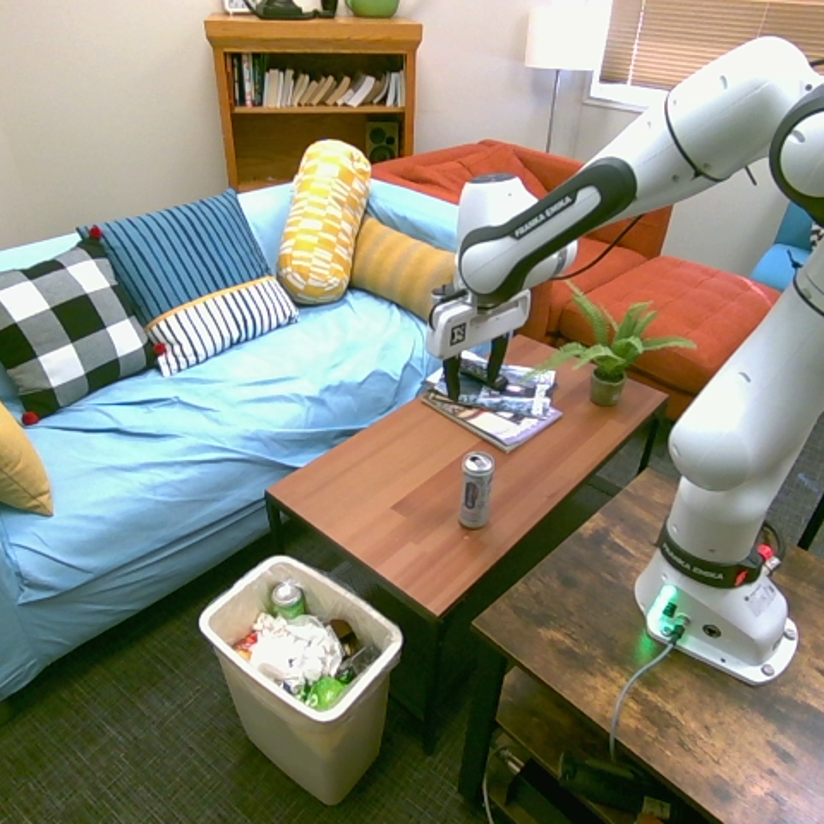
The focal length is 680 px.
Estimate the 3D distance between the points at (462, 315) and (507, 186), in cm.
19.0
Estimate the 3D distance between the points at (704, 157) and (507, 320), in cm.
43.0
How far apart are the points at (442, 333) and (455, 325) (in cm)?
2.9
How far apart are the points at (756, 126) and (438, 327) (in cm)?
46.8
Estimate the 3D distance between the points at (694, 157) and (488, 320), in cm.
41.0
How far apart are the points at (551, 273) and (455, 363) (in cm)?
21.8
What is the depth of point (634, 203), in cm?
73.0
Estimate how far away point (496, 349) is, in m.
1.112
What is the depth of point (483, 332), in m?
1.050
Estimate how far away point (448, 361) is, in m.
1.057
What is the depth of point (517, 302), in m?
1.079
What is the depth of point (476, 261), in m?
0.846
